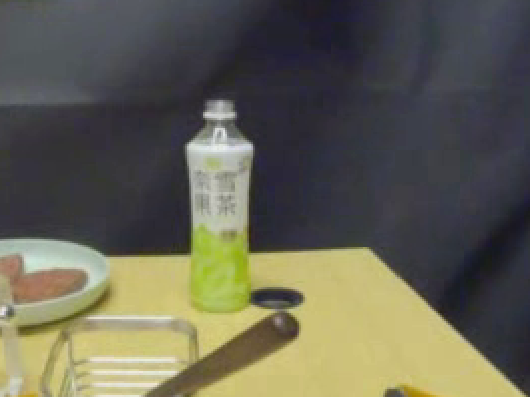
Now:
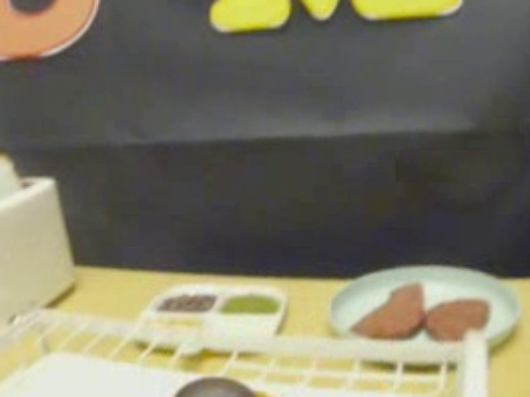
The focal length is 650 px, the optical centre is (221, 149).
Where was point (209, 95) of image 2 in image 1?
out of view
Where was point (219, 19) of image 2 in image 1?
out of view
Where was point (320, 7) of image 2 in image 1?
out of view
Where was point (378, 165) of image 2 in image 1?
out of view
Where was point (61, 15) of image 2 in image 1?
out of view
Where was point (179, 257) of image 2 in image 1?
out of view
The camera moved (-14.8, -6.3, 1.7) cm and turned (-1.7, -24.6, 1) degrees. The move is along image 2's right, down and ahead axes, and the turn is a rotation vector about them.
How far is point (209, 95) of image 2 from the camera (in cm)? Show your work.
Same point in image 1: out of view, so can't triangulate
Depth by eye ≈ 91.2 cm
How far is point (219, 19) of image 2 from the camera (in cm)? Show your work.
Same point in image 1: out of view, so can't triangulate
Depth by eye ≈ 89.5 cm
